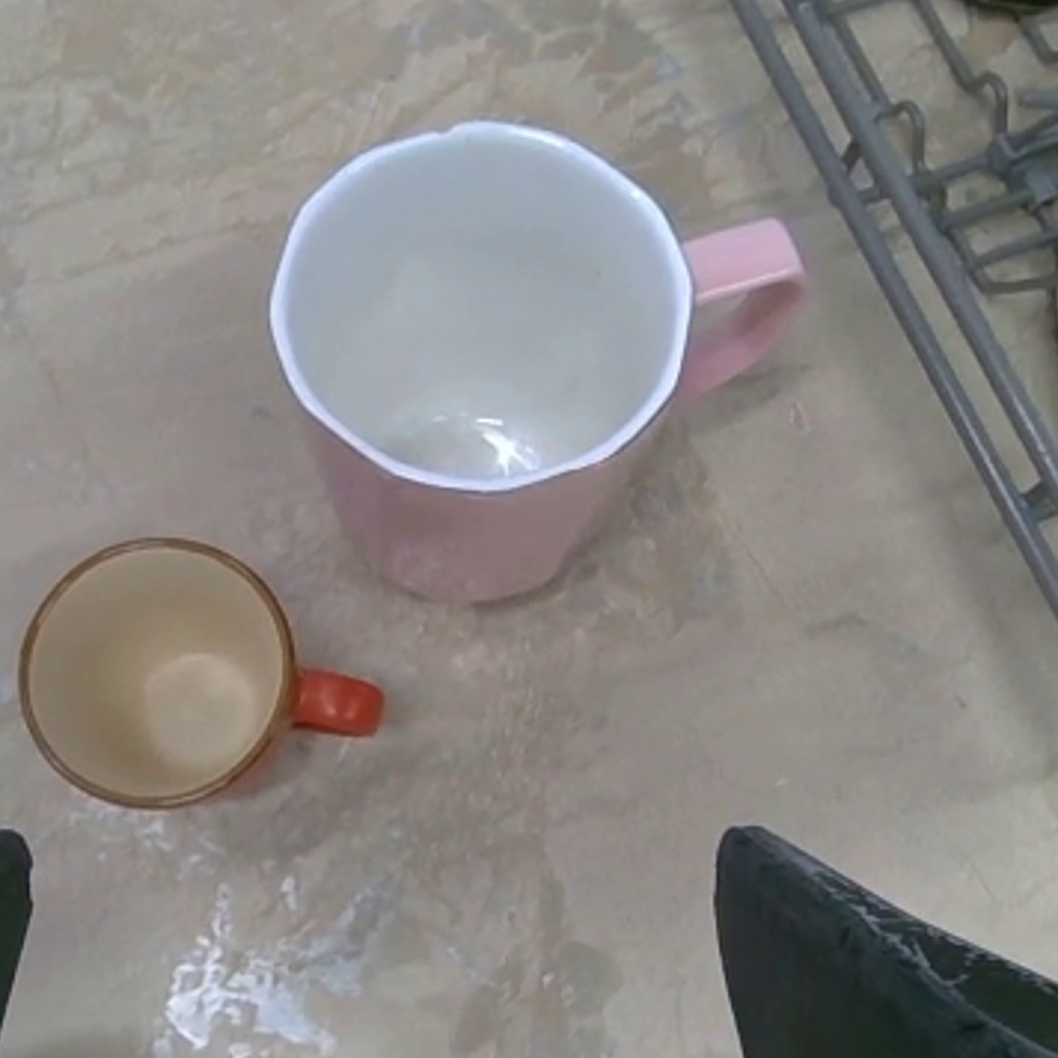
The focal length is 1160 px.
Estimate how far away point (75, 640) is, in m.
0.286
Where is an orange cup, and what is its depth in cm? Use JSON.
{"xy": [158, 670], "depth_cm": 32.5}
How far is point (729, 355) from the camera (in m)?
0.286
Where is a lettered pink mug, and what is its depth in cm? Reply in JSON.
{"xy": [488, 295], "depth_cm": 28.1}
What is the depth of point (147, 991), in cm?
30.7
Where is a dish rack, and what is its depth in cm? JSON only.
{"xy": [958, 206], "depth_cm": 36.0}
